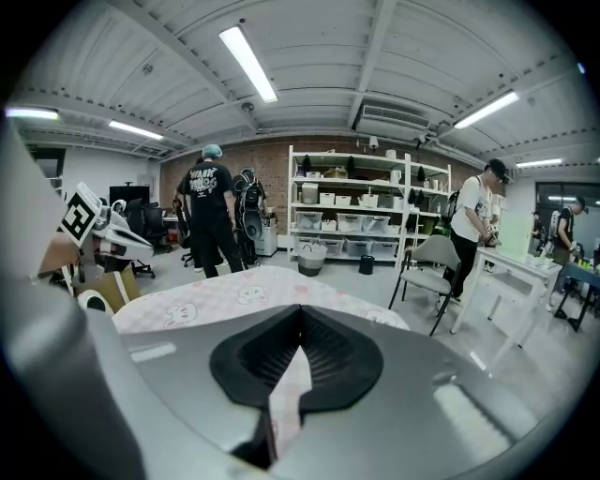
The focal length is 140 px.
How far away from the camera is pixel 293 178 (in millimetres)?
2219

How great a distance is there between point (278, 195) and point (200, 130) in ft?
8.715

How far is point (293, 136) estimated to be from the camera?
8.646 ft

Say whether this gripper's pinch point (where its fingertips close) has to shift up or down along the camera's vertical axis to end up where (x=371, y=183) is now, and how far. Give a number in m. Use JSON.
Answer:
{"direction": "up", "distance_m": 0.900}

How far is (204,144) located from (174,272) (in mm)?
3103

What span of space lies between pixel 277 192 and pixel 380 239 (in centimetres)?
222.5

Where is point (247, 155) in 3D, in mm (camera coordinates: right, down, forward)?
(-1243, -1841, 2823)

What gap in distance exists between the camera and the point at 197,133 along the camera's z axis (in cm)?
262.3

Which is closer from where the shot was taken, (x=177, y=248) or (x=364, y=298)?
(x=364, y=298)

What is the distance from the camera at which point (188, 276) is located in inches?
69.02

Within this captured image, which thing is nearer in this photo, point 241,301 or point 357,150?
point 241,301

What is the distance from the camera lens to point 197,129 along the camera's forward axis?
2.462m

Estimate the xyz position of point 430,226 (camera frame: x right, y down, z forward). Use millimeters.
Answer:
(2483, -196, 2173)

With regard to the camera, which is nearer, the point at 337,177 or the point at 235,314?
the point at 235,314

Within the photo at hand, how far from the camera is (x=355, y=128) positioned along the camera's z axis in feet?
7.578

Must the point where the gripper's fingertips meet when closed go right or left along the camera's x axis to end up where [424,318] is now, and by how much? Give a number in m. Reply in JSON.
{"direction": "right", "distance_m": 1.244}

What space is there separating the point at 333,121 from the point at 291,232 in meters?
2.508

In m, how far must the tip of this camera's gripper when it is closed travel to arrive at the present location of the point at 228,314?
0.279

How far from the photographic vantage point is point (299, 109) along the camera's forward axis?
2139mm

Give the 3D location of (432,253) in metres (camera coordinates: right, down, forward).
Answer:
(1.266, 0.166, 1.081)

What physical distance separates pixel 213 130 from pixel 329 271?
4.111 m

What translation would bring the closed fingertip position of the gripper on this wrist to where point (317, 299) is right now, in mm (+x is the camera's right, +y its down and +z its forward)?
(48, 118, 258)

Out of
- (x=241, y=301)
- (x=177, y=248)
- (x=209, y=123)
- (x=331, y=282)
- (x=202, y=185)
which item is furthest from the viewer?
(x=177, y=248)

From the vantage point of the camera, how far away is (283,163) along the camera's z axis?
278.7 centimetres

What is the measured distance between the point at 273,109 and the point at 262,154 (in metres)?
0.964

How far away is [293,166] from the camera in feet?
8.912

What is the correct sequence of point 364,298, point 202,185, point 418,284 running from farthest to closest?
point 364,298 → point 202,185 → point 418,284
